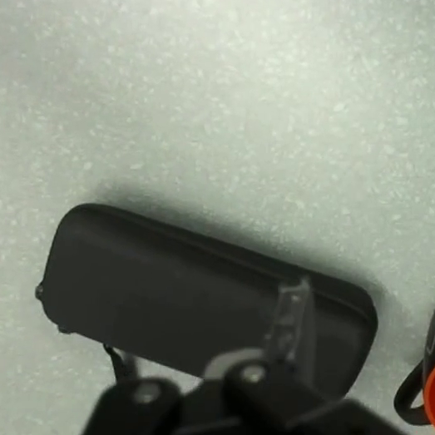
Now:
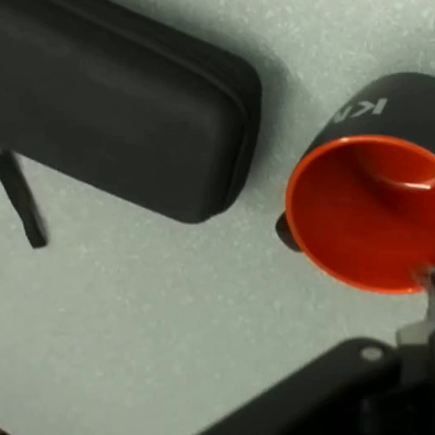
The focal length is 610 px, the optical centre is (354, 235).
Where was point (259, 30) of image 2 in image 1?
[368, 265]
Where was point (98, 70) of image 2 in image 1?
[273, 307]
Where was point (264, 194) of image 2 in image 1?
[357, 381]
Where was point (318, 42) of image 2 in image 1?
[411, 271]
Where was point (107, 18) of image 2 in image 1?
[273, 270]
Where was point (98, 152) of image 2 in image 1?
hidden
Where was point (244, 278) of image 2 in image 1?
out of view
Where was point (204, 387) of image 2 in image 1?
out of view
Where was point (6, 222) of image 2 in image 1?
hidden
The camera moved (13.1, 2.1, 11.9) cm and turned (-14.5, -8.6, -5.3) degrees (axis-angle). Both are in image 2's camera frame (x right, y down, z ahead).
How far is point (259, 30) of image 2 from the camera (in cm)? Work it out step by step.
In image 1: (368, 265)
Lens distortion: small
Corrected for the turn = (368, 265) rotated by (14.5, 8.6, 5.3) degrees = (467, 114)
Disparity in x = 467 - 259 = 208 px
Pixels from centre = 467 - 354 = 113 px
Depth = (focal length × move right - pixels from centre × move ahead) / disparity = (610 × 13.1 - 113 × 11.9) / 208 = (7991 - 1344.7) / 208 = 6646.3 / 208 = 32.0 cm
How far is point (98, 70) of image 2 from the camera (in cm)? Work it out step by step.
In image 1: (273, 307)
Lens distortion: small
Corrected for the turn = (273, 307) rotated by (14.5, 8.6, 5.3) degrees = (366, 148)
Disparity in x = 366 - 98 = 268 px
Pixels from centre = 366 - 354 = 12 px
Depth = (focal length × move right - pixels from centre × move ahead) / disparity = (610 × 13.1 - 12 × 11.9) / 268 = (7991 - 142.8) / 268 = 7848.2 / 268 = 29.3 cm
